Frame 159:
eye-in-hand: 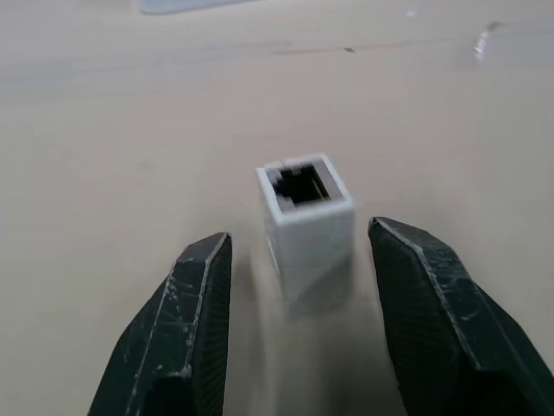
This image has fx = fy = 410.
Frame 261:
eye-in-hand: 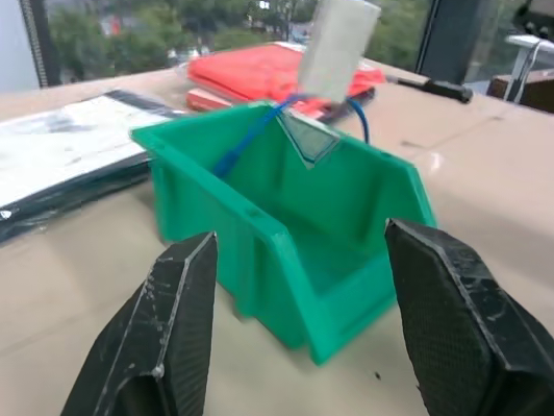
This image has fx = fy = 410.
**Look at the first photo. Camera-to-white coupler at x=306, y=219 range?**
Approx. 90 mm

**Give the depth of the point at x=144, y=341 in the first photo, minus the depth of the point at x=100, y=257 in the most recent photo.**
-222 mm

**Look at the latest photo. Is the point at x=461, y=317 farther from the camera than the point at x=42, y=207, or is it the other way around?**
The point at x=42, y=207

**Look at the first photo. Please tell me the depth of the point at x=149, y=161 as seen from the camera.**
Approx. 160 mm

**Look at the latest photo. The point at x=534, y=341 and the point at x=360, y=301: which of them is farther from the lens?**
The point at x=360, y=301

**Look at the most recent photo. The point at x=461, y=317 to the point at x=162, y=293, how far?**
Approx. 49 mm

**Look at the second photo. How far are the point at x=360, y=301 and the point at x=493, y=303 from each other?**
Approx. 152 mm

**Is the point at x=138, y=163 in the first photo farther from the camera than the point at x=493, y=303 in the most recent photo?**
Yep

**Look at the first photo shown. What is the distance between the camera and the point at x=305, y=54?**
Approx. 228 mm

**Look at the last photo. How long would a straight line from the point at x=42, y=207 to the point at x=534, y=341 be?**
Approx. 312 mm

